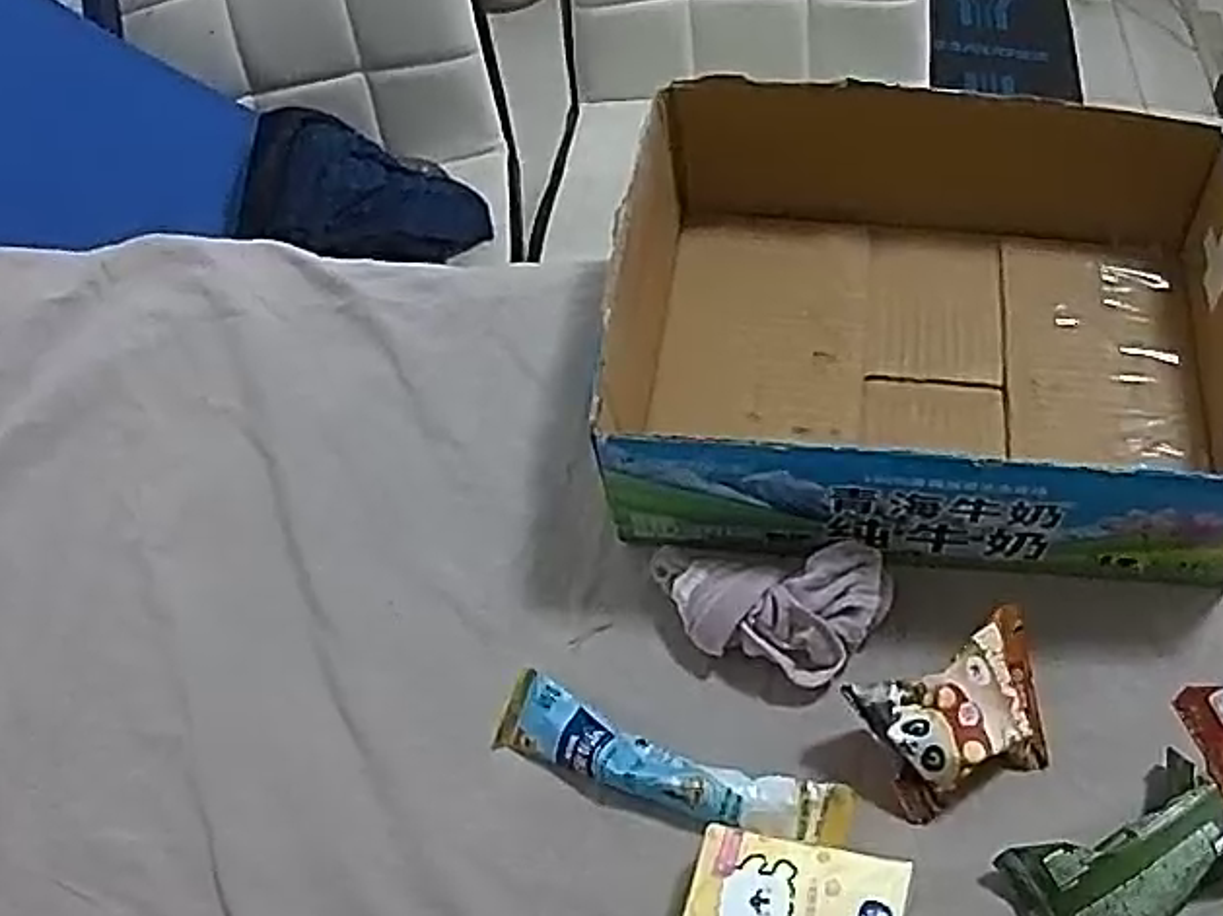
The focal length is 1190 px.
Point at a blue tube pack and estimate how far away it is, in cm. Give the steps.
Pixel: (632, 769)
Edges: (506, 710), (827, 836)
Span in the image = √((827 − 506)² + (836 − 710)²) = 345 px
True span ≈ 15.8 cm
Depth = focal length × true span ÷ span in the image = 1190 × 15.8 ÷ 345 = 54.5 cm
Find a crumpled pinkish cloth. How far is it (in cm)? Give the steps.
Pixel: (778, 598)
Edges: (680, 630), (884, 613)
Span in the image = √((884 − 680)² + (630 − 613)²) = 205 px
True span ≈ 9.6 cm
Depth = focal length × true span ÷ span in the image = 1190 × 9.6 ÷ 205 = 55.7 cm
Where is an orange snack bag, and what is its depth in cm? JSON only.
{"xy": [953, 720], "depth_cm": 52.3}
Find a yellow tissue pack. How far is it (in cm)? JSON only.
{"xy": [792, 915], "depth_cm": 48.3}
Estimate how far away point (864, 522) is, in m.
0.55
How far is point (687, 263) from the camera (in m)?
0.68
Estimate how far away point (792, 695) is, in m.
0.55
